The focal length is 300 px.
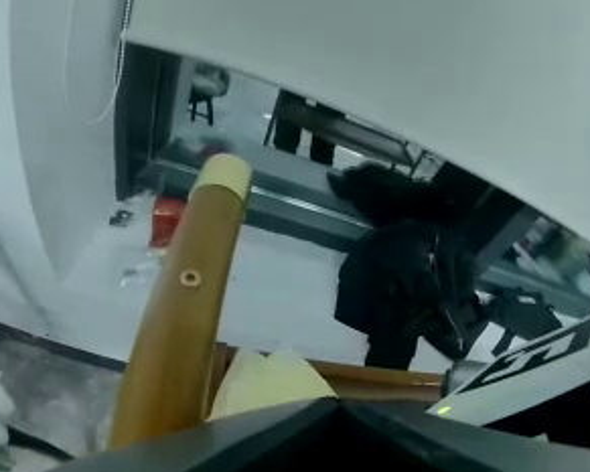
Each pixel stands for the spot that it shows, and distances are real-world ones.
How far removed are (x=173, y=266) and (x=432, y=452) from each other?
11.7cm

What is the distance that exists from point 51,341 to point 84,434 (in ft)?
0.812

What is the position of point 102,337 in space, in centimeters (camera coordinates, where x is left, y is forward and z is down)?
(43.5, 61.9, 22.0)

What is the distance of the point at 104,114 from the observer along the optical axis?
1.594 feet

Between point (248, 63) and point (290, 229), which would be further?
point (290, 229)

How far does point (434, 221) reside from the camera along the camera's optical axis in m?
0.843

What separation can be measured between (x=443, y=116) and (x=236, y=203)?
445 millimetres

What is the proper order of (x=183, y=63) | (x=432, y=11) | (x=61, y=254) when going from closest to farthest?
1. (x=432, y=11)
2. (x=61, y=254)
3. (x=183, y=63)

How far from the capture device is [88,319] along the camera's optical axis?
1.869 feet

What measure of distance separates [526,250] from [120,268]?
1.587 m

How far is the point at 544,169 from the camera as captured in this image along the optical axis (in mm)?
489

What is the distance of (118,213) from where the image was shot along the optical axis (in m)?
0.635

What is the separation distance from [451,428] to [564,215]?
76.3 cm

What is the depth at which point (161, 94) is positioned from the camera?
660 millimetres

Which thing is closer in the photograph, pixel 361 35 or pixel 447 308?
pixel 361 35

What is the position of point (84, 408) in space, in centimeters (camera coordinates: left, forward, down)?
(55.3, 65.3, 43.0)

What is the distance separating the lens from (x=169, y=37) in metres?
0.412

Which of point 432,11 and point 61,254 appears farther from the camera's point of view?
point 61,254

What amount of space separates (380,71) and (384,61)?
0.053ft

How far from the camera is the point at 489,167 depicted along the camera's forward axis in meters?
0.501

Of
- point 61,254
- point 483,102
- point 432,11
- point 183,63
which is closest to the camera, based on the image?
point 432,11

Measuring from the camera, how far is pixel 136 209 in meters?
0.660

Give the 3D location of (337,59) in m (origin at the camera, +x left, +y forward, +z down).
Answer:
(-0.058, 0.419, -0.262)
